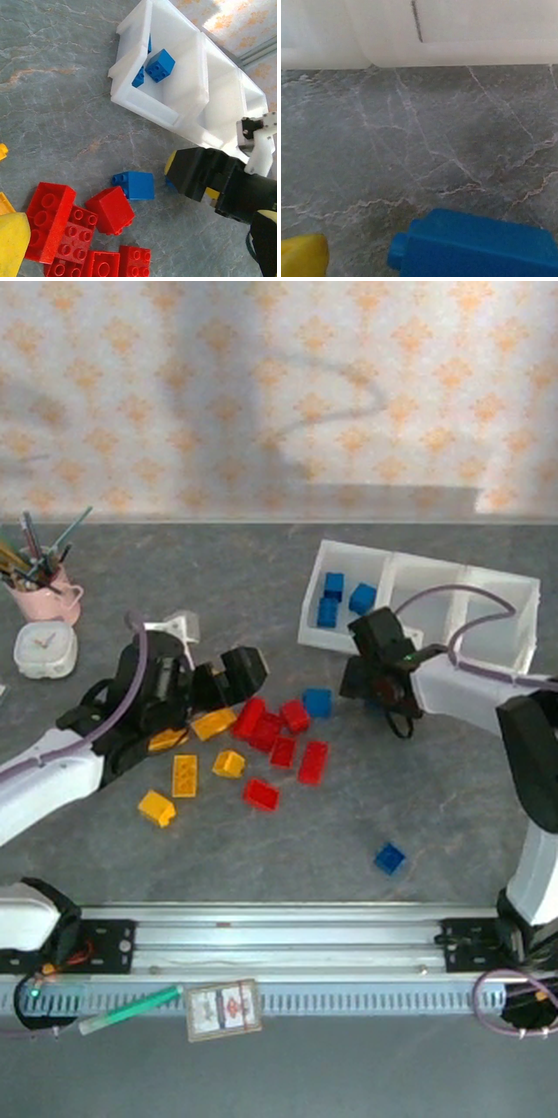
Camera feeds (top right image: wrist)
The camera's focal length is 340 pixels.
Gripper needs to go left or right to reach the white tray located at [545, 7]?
Right
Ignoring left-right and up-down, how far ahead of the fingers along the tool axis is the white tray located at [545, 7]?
0.6 cm
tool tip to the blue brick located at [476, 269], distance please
1.5 cm
